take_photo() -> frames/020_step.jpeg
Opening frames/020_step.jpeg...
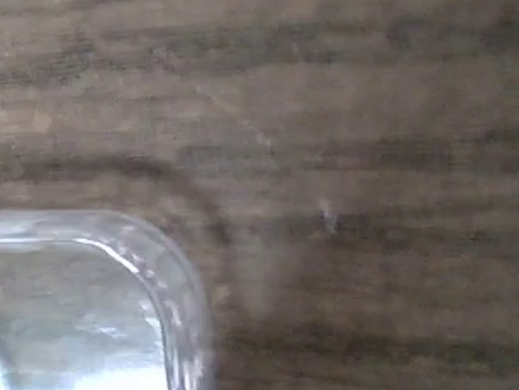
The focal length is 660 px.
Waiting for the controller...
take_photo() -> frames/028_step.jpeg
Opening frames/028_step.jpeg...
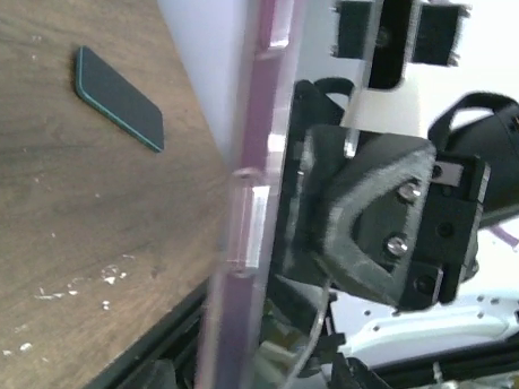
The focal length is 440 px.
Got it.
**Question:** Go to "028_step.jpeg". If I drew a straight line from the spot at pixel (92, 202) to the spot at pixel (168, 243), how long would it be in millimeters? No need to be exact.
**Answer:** 120 millimeters

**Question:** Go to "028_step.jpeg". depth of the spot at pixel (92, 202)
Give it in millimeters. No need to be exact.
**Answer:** 430 millimeters

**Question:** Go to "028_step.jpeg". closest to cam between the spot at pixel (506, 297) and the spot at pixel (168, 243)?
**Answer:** The spot at pixel (506, 297)

